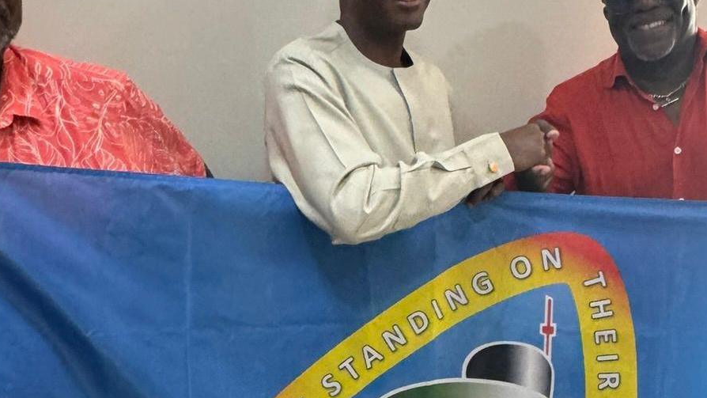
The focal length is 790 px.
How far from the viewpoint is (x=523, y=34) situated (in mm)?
1874

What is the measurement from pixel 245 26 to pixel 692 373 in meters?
1.15

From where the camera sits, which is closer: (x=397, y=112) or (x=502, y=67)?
(x=397, y=112)

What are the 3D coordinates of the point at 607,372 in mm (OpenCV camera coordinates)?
(471, 320, 1450)

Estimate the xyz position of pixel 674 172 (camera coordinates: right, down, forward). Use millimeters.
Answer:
(656, -53, 1576)

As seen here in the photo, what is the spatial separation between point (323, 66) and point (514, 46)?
689mm

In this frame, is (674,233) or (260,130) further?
(260,130)

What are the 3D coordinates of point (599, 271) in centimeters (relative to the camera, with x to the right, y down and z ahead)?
(45, 13, 143)

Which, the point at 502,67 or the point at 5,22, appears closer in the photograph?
the point at 5,22

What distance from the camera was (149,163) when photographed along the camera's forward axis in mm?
1477

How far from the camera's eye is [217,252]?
1.34 m

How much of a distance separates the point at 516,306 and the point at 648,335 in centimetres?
26

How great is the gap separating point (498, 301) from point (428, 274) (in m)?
0.14

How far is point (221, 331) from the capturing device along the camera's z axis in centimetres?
134

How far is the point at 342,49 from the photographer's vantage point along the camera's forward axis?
4.64ft

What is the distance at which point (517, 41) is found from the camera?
1874 millimetres

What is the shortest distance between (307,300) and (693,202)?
0.74m

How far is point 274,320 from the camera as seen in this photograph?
1.36m

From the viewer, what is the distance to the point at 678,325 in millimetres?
1456

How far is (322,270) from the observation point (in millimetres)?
1368

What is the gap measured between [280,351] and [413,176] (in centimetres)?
39
